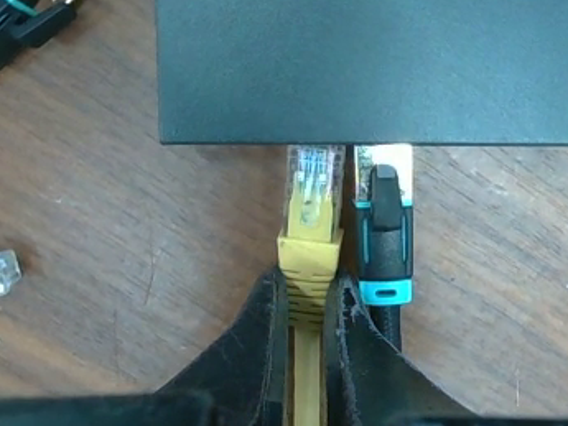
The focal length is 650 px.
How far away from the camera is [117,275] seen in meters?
0.154

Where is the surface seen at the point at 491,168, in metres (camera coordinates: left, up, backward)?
(-0.047, 0.010, -0.146)

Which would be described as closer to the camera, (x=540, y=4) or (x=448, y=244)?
(x=540, y=4)

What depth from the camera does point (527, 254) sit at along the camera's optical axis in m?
0.150

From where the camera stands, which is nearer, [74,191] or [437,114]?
[437,114]

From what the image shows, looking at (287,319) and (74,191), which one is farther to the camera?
(74,191)

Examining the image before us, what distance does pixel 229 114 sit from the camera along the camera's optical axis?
0.389 feet

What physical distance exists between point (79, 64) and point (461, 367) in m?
0.113

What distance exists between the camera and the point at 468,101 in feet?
0.376

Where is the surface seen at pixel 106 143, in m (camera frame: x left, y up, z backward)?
(0.040, 0.016, -0.148)

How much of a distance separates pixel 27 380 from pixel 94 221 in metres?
0.044

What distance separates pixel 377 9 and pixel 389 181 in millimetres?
33

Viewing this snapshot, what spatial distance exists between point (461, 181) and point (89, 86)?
3.40 inches

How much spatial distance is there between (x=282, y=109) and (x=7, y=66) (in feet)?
0.225

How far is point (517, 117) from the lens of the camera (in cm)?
11.5

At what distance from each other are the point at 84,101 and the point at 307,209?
57 millimetres

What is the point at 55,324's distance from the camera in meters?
0.157

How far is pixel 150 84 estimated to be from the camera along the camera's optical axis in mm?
145

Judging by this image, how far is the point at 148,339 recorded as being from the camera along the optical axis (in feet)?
0.514

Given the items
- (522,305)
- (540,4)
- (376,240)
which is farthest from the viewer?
(522,305)

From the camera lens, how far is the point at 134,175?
0.489ft

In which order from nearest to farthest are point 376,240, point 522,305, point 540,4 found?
1. point 540,4
2. point 376,240
3. point 522,305

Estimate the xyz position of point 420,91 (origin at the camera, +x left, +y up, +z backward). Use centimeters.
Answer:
(-2.4, 2.2, -11.5)
